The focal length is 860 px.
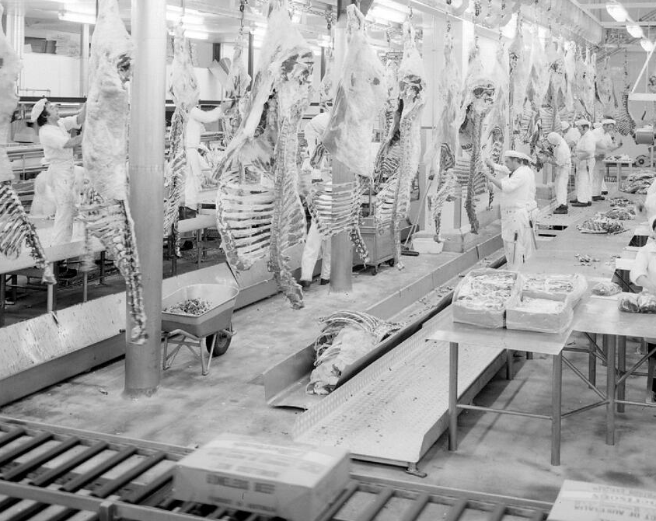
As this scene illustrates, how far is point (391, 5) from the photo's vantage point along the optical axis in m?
12.8

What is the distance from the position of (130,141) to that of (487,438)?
359cm

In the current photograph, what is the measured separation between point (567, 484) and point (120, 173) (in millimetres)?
3967

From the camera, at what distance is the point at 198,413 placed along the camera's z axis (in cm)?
703

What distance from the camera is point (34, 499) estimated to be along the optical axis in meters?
2.83

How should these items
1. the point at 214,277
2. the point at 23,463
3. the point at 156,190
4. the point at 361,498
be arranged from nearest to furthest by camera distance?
the point at 23,463 < the point at 361,498 < the point at 156,190 < the point at 214,277

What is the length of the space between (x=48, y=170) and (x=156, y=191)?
137 inches

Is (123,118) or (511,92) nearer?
(123,118)

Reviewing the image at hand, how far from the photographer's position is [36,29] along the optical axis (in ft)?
64.1

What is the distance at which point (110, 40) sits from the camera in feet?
18.6

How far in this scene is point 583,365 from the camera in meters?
8.76

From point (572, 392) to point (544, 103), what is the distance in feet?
20.0

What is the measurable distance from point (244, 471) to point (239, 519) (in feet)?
0.48

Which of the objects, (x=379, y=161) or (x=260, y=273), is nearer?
(x=379, y=161)

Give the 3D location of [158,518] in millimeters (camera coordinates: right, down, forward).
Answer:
(-480, 736, 2618)

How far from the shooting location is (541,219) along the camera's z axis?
48.0 ft

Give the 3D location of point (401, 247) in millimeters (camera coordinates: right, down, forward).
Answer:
(1160, -206, 13566)

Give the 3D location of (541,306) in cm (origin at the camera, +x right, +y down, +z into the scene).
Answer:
(152, 33, 609)

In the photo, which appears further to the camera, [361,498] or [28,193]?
[28,193]

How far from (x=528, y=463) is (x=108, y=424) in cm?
313

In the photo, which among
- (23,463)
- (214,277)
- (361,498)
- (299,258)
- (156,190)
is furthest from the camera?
(299,258)

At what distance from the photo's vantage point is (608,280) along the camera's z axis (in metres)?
8.14

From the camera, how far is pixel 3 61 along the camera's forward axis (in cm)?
607
